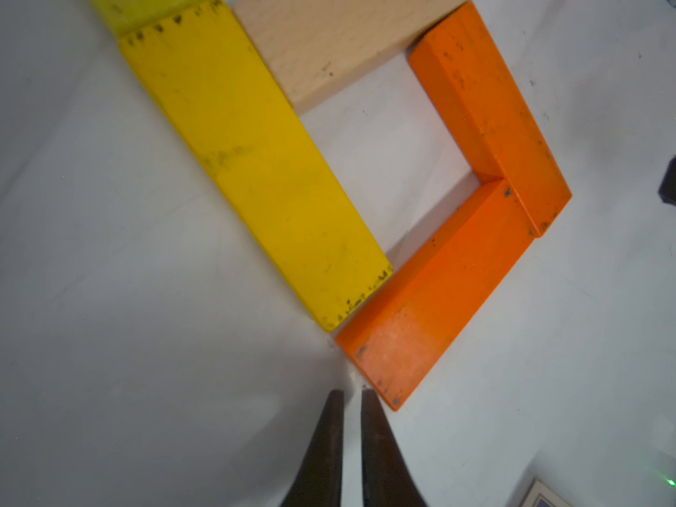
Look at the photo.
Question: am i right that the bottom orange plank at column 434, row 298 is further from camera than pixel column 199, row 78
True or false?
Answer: True.

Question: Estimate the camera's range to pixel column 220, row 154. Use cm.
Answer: Roughly 7.6 centimetres.

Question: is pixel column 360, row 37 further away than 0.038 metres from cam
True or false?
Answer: True.

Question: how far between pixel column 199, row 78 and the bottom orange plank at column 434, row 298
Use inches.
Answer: Around 3.7 inches, point to point.

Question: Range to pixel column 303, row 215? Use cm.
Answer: Roughly 8.4 centimetres from the viewpoint.

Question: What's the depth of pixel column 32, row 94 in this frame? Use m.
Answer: Looks like 0.075 metres.

